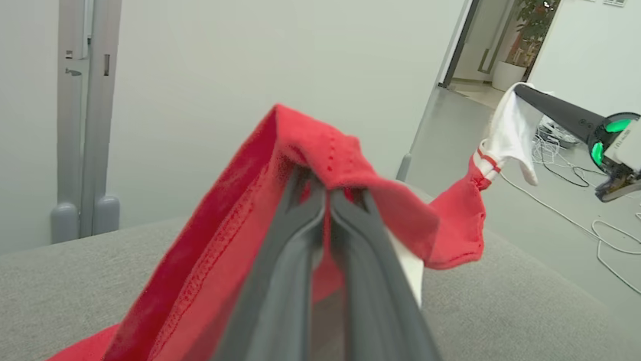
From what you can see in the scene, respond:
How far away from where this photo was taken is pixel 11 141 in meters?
0.524

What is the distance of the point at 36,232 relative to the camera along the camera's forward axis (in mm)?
617

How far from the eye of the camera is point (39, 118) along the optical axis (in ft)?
1.743

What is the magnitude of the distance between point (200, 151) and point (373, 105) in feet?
1.670

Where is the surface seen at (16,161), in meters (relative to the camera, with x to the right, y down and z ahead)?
(-0.459, -0.027, 0.541)

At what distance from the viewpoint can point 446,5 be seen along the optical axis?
1031 millimetres

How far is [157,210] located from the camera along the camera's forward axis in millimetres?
755

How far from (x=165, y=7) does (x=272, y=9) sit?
207 millimetres

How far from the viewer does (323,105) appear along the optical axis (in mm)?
906

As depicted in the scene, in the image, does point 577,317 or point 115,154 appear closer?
point 577,317

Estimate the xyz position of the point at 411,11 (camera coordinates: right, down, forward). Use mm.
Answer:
(244, -449, 949)

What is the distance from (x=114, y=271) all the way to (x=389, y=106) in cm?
87.9

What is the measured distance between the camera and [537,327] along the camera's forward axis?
19.24 inches

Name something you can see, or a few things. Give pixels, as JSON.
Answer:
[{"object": "red hem", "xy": [314, 156]}]

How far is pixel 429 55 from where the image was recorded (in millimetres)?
1096

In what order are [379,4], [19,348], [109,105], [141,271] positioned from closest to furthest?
1. [19,348]
2. [141,271]
3. [109,105]
4. [379,4]

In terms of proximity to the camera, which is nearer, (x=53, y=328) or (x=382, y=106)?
(x=53, y=328)

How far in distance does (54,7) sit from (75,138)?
8.09 inches
